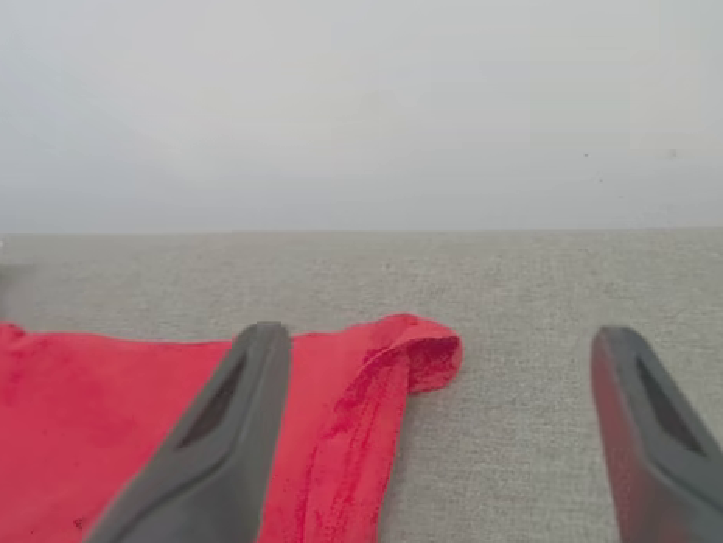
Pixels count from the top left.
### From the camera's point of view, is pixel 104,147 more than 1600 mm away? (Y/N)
N

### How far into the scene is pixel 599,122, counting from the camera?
56 cm

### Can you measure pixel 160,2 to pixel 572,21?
30 cm

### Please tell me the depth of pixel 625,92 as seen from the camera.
54 cm

